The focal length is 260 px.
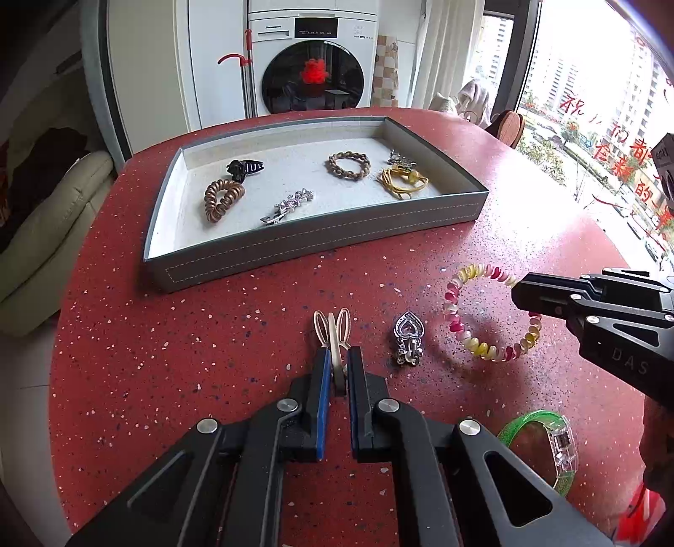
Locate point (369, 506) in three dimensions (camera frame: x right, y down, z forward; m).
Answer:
(0.015, 0.109, 0.096)

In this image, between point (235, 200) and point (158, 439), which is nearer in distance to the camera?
point (158, 439)

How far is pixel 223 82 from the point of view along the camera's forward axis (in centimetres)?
81.1

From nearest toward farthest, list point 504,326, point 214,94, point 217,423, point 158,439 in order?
point 217,423 < point 158,439 < point 504,326 < point 214,94

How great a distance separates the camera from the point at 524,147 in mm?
3355

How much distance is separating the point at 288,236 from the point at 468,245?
0.506ft

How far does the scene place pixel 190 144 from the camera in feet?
0.820

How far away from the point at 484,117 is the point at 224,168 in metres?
0.974

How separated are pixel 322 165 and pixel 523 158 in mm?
439

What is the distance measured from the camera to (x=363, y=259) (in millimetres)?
191

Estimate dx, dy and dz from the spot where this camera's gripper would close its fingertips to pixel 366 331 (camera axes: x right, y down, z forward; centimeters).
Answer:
(1.6, -0.8, 2.5)

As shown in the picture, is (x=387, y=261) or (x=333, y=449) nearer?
(x=333, y=449)

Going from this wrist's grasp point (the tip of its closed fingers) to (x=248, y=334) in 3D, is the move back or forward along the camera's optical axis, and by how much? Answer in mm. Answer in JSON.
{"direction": "forward", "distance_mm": 20}

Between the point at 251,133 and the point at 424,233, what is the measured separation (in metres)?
0.244

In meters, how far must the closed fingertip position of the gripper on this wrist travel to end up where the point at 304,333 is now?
0.032

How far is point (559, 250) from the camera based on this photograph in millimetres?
224

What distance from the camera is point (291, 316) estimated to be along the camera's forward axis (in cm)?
16.0

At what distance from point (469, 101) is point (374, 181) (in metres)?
0.855

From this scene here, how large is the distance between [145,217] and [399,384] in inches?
11.51

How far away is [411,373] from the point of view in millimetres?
141

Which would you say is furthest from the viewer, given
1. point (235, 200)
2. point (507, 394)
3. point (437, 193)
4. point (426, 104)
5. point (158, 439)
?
point (426, 104)

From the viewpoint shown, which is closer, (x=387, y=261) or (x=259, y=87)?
(x=387, y=261)

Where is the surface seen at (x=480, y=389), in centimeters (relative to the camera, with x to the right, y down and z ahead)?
(8.7, 6.2, 13.4)

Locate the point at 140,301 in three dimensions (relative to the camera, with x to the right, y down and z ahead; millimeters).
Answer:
(-154, 11, 158)

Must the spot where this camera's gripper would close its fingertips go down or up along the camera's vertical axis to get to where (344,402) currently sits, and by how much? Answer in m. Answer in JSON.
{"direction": "down", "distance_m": 0.026}

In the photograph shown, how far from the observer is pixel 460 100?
0.714 meters

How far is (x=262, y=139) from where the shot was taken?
0.284m
